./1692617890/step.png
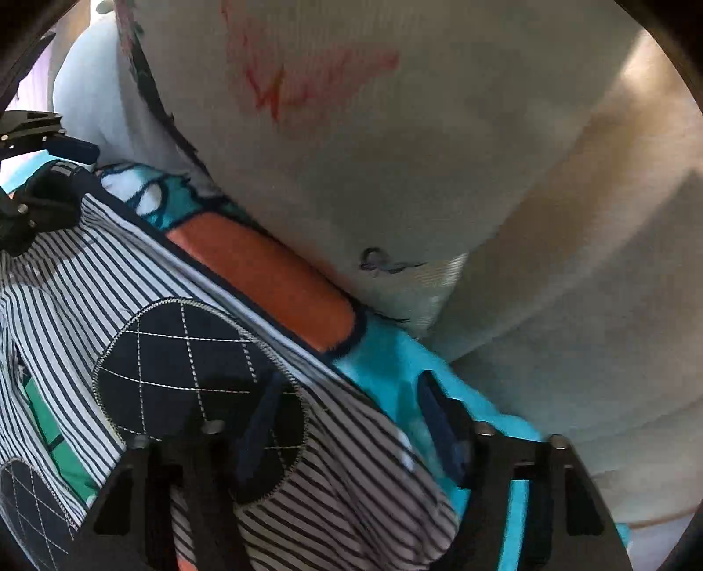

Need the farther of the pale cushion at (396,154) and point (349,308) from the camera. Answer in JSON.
{"answer": "point (349,308)"}
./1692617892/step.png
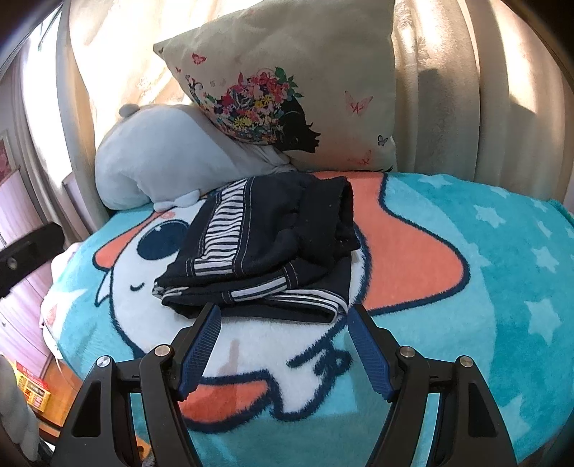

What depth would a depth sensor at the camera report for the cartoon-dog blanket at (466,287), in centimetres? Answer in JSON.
{"answer_cm": 14.4}
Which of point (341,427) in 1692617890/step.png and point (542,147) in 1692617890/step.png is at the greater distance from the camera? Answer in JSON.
{"answer": "point (341,427) in 1692617890/step.png"}
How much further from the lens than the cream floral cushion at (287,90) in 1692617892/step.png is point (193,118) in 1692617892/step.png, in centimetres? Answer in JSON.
{"answer_cm": 7.2}
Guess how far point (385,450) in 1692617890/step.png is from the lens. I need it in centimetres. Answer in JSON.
{"answer_cm": 10.0}
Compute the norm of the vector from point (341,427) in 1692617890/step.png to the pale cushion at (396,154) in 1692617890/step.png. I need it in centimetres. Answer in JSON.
{"answer_cm": 10.6}
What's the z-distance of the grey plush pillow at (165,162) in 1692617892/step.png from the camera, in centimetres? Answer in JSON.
{"answer_cm": 31.4}
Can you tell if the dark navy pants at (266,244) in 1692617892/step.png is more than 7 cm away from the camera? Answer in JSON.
{"answer": true}
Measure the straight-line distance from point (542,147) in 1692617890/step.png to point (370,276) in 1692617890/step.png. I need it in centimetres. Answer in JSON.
{"answer_cm": 8.4}
